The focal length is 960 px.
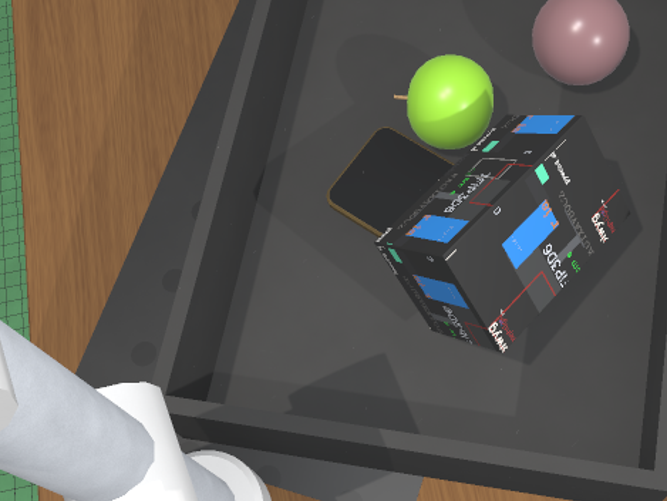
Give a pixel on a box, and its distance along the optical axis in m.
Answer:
[505,228], 0.542 m

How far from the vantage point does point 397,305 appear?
2.106 ft

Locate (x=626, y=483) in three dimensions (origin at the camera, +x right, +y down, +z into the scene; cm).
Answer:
(15.8, 12.5, 50.2)

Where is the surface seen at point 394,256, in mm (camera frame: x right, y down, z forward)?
(36, 4, 573)

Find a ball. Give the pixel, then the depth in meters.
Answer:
[580, 36], 0.635 meters

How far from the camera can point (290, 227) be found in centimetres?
67.8

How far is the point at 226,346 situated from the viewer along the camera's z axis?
2.129 ft

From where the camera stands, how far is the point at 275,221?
2.237ft

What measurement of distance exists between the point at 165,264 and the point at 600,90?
33.3cm

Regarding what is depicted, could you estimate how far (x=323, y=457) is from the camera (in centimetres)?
59.9

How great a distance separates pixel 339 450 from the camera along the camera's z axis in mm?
567

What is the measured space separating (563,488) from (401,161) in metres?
0.255

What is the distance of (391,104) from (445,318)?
0.195 m

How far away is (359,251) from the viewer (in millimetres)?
662

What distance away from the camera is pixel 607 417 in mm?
589
